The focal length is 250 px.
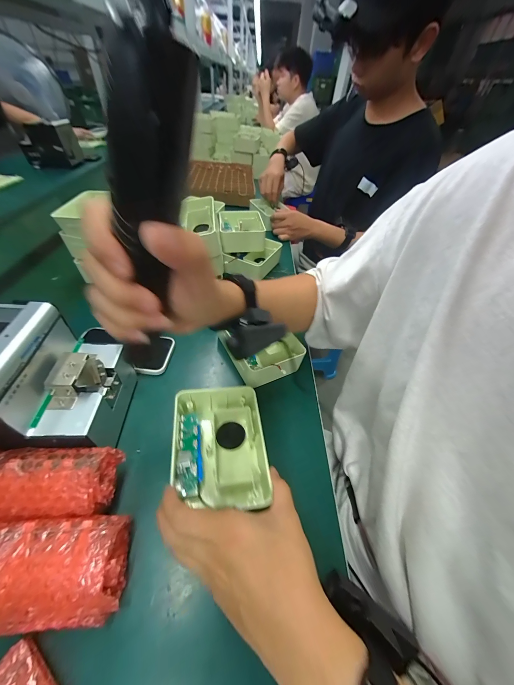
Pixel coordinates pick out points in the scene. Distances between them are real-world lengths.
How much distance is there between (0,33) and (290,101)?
162.6 cm

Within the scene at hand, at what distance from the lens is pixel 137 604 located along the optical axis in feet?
0.744

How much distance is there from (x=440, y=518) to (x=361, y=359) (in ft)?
0.552

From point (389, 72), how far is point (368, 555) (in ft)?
3.074

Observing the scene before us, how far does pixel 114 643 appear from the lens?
0.689 ft

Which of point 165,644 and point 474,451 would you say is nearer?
point 474,451

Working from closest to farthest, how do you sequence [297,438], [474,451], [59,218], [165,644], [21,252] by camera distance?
[474,451] → [165,644] → [297,438] → [59,218] → [21,252]

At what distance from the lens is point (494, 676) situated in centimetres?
19.6

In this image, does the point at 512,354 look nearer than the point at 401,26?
Yes

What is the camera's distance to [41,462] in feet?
0.757

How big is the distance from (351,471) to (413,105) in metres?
0.895

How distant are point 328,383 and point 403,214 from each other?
1.133 metres

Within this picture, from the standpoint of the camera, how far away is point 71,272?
0.582 meters

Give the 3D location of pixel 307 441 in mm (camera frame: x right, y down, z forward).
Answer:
(77, 154, 384)

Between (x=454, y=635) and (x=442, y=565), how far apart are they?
56 mm

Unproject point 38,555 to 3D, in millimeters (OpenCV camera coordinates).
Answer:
(-176, 172, 200)

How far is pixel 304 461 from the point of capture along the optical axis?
367 millimetres

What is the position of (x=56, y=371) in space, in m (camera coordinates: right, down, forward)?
(-0.213, 0.031, 0.263)

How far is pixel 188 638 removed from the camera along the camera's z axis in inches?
8.55

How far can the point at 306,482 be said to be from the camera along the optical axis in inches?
13.70

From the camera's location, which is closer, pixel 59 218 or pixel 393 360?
pixel 393 360

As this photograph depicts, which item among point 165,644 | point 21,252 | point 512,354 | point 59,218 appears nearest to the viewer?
point 512,354

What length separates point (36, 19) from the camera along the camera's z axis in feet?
2.600
